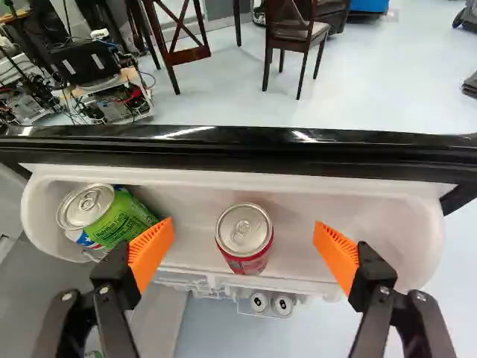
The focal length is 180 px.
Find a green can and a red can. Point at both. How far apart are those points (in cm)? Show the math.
Green can: pixel (112, 216), depth ≈ 18.3 cm
Red can: pixel (244, 229), depth ≈ 18.2 cm
Difference across the image ≈ 13.7 cm
Depth difference = 18.3 - 18.2 = 0.1 cm
Total distance = √(difference across the image² + depth difference²) = √(13.7² + 0.1²) = 13.7 cm
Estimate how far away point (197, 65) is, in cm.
212.0
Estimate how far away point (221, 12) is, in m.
2.731
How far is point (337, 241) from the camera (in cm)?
14.4
